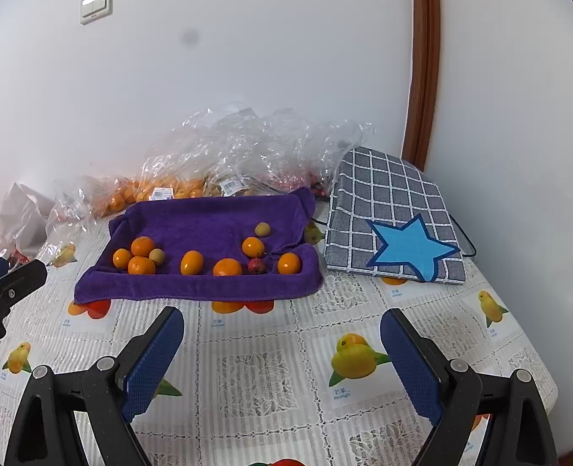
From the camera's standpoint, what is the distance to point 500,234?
40.3 cm

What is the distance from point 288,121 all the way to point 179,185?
0.268m

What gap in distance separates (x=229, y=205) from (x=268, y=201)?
7.6 centimetres

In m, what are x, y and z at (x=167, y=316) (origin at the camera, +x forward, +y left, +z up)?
(0.098, 0.050, -0.035)

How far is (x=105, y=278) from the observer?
31.1 cm

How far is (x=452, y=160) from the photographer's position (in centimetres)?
53.3

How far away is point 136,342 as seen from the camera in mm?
77

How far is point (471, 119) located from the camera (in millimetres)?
435

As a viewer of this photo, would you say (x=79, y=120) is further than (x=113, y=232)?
Yes

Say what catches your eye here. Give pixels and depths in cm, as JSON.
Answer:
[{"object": "blue star", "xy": [412, 248], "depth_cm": 38.7}, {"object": "purple towel", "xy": [210, 221], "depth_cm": 47.5}, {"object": "small red fruit", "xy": [256, 266], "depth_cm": 35.4}, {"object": "tablecloth", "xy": [260, 378], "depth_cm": 25.0}]

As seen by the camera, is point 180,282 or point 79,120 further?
point 79,120

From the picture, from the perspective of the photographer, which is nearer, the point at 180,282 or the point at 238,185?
the point at 180,282

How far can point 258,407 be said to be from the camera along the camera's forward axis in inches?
8.71

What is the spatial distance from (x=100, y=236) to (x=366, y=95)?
0.707 metres

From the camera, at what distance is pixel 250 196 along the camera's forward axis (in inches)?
19.27

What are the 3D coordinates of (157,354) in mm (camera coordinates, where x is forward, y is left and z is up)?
(82, 48, -46)

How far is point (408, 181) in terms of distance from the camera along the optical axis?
50.2 centimetres

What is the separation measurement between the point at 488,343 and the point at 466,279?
0.129 metres
